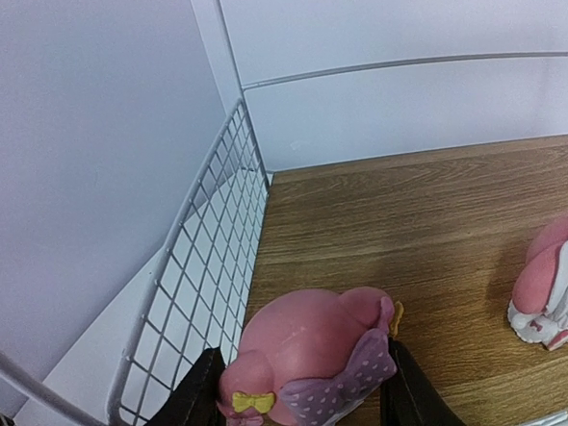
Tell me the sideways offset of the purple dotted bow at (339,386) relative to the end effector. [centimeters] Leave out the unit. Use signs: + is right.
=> 1.0
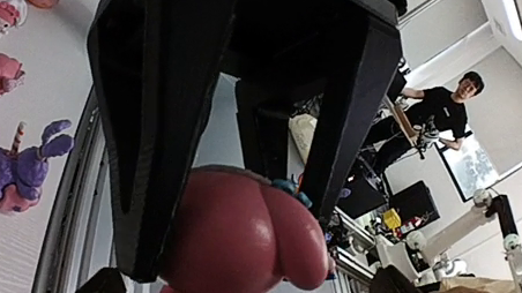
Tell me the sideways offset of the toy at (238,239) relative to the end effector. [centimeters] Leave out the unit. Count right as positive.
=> -0.2
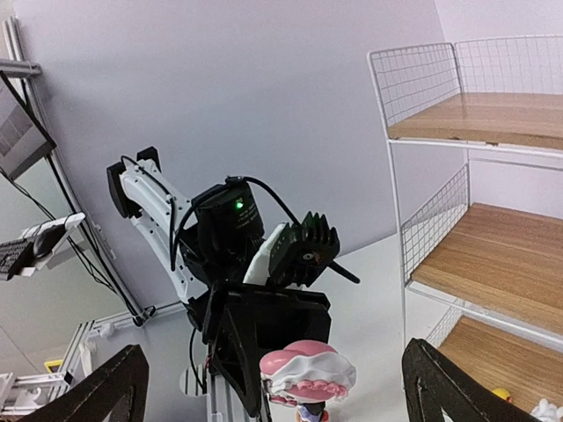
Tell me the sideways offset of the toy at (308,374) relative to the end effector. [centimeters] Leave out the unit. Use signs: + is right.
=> 1.8
